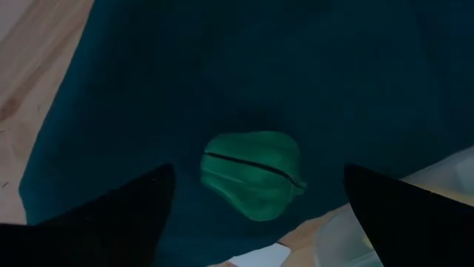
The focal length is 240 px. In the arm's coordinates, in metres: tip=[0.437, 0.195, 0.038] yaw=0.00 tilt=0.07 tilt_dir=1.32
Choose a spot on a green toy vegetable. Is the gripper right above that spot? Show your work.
Green toy vegetable: at (252, 176)
Spot straight below the gripper: (259, 171)
Error right in the picture ~ -0.004 m
Error up in the picture ~ -0.003 m
Picture right, in the arm's axes = (cos(yaw), sin(yaw)) = (cos(0.00), sin(0.00)) = (1.000, 0.000)
Picture up, in the arm's axes = (-sin(yaw), cos(yaw)) = (0.000, 1.000)
Move = error right * picture right + error up * picture up = -0.004 * (1.000, 0.000) + (-0.003) * (0.000, 1.000) = (-0.004, -0.003) m
Goal = tip + move = (0.437, 0.195) + (-0.004, -0.003) = (0.433, 0.192) m
Length of the move = sqrt((-0.004)**2 + (-0.003)**2) = 0.005 m
Lined up (within 0.02 m)? 0.005 < 0.02, so yes
